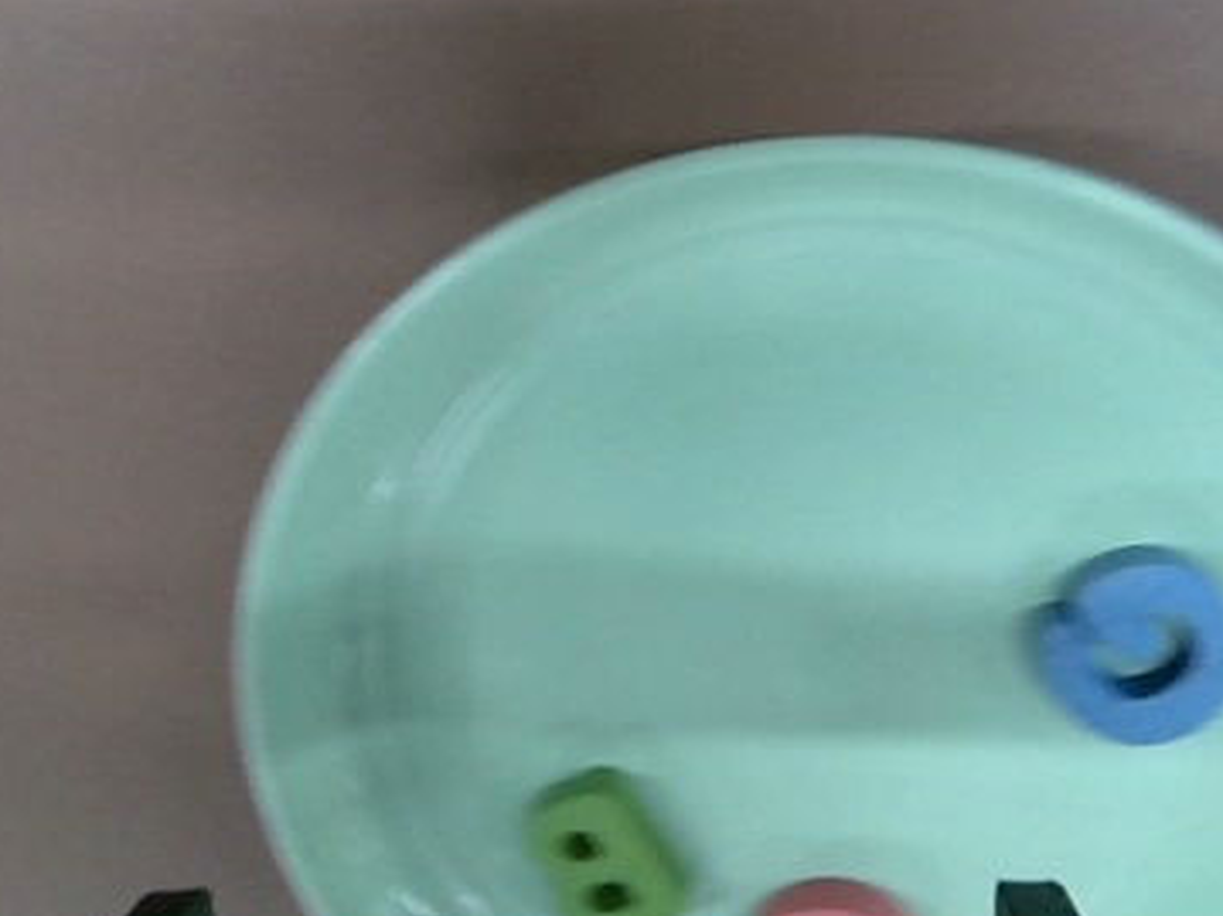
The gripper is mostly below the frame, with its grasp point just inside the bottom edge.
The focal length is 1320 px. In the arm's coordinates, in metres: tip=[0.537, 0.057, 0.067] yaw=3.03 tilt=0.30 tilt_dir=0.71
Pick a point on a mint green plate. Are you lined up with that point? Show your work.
Mint green plate: pixel (696, 492)
Spot straight below the gripper: (705, 651)
Gap right in the image ≈ 0.000 m
Gap up in the image ≈ 0.030 m
Image right, in the arm's axes = (cos(yaw), sin(yaw)) = (cos(3.03), sin(3.03)) = (-0.994, 0.111)
Image up, in the arm's axes = (-sin(yaw), cos(yaw)) = (-0.111, -0.994)
Move = gap right × image right + gap up × image up = 0.000 × (-0.994, 0.111) + 0.030 × (-0.111, -0.994) = (-0.003, -0.030) m
Target = tip + move = (0.537, 0.057) + (-0.003, -0.030) = (0.534, 0.027) m
Distance to move = √((-0.003)² + (-0.030)²) = 0.030 m
Lined up (within 0.02 m)? 0.030 ≥ 0.02, so no
